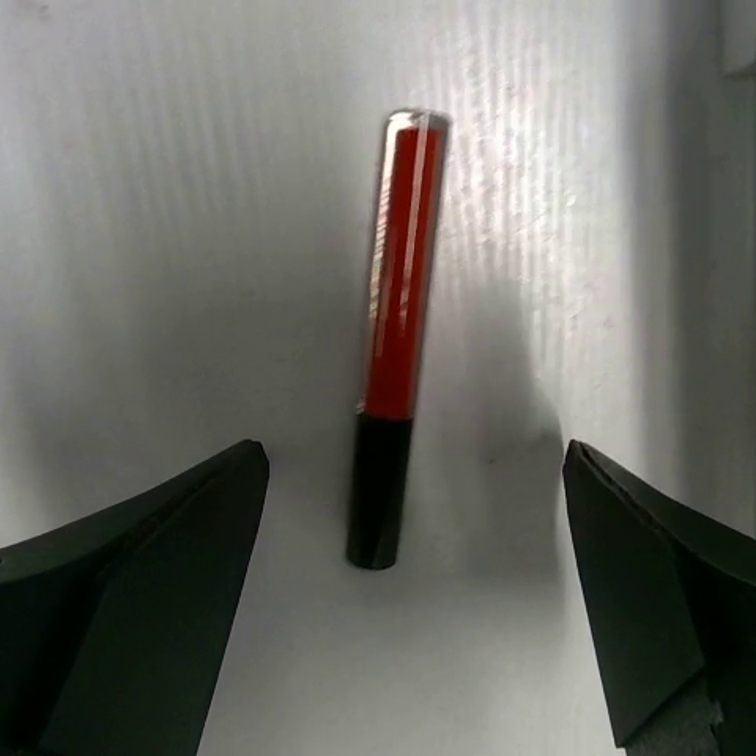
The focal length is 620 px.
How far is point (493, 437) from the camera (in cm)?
15.5
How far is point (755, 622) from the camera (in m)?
0.061
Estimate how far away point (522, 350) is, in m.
0.150
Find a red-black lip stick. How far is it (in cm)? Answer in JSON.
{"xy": [416, 134], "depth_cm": 12.9}
